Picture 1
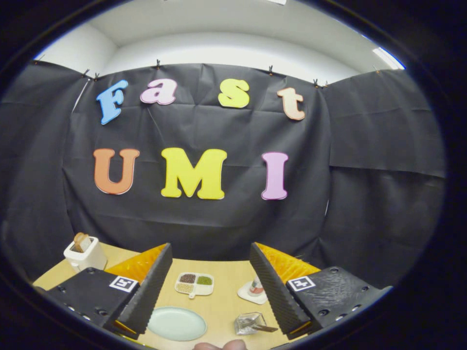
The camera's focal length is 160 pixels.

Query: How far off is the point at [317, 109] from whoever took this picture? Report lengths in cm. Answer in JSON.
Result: {"value_cm": 81.7}
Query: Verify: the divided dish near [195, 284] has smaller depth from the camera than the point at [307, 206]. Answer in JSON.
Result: {"value": true}
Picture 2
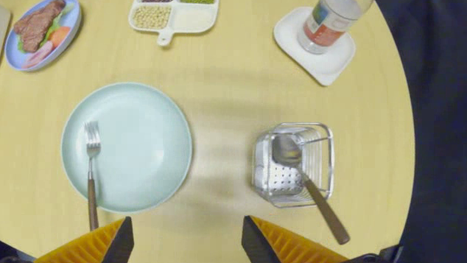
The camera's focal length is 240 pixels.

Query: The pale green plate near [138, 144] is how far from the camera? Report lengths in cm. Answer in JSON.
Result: {"value_cm": 30.7}
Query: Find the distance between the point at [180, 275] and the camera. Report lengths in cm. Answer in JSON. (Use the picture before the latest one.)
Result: {"value_cm": 48.8}
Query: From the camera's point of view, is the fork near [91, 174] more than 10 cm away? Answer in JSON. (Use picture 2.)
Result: {"value": true}
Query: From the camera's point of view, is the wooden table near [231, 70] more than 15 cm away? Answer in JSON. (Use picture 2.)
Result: {"value": true}
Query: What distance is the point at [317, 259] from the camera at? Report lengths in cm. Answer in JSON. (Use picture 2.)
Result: {"value_cm": 9.2}
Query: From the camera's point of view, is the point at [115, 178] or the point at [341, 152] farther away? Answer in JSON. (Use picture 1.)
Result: {"value": "point at [341, 152]"}
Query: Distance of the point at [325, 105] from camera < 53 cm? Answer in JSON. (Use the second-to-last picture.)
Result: {"value": false}
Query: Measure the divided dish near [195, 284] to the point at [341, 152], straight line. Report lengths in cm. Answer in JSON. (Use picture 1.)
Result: {"value_cm": 105.5}
